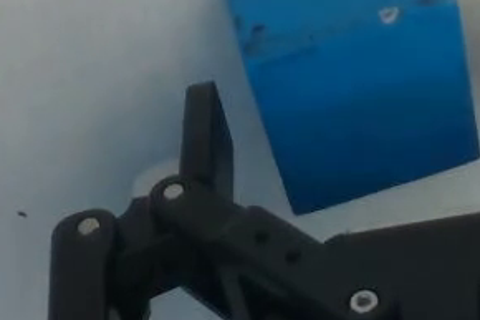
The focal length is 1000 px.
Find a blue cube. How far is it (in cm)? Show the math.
Position in the image: (346, 17)
Edge pixels: (255, 94), (461, 25)
Apparent span = √((461 - 255)² + (94 - 25)²) = 217 px
Actual span ≈ 4.9 cm
Distance from the camera = focal length × actual span / apparent span = 1000 × 4.9 / 217 = 22.6 cm
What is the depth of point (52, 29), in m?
0.264
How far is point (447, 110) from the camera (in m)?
0.240
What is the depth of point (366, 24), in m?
0.224
